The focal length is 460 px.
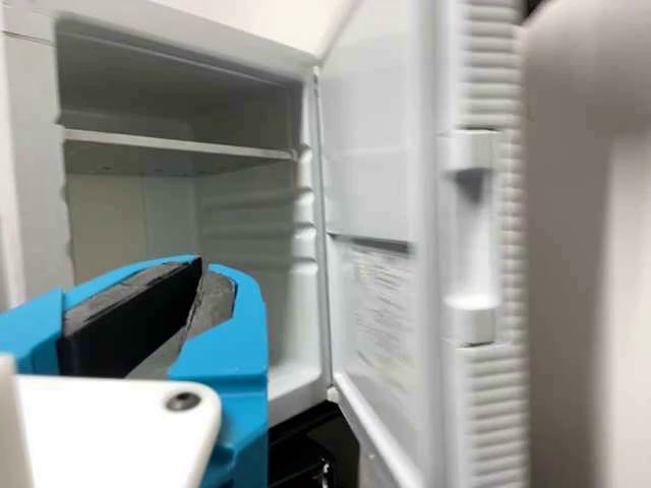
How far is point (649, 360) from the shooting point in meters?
0.303

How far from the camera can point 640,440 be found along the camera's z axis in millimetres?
311

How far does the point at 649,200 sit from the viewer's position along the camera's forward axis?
0.296 meters

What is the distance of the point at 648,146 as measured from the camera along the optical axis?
11.63 inches

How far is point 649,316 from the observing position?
30.1 centimetres

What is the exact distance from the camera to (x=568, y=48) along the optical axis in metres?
0.344

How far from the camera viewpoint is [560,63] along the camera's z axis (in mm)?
349

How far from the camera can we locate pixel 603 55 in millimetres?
320
